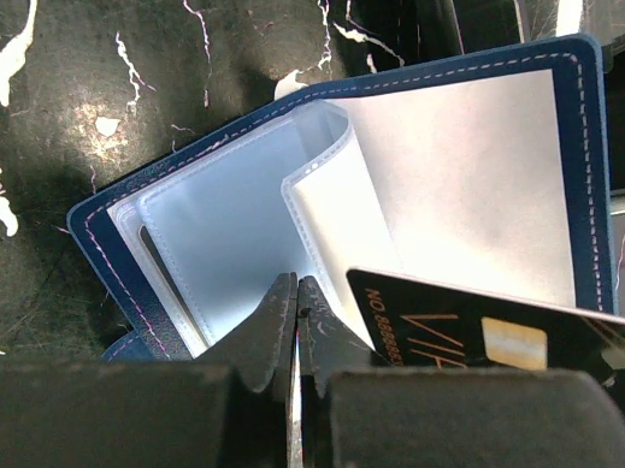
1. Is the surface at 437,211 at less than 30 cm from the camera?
yes
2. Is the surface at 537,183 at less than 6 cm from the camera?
no
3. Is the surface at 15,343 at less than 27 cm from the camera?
yes
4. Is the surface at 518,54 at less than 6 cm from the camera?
no
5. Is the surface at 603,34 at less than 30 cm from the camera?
yes
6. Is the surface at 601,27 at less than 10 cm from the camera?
no
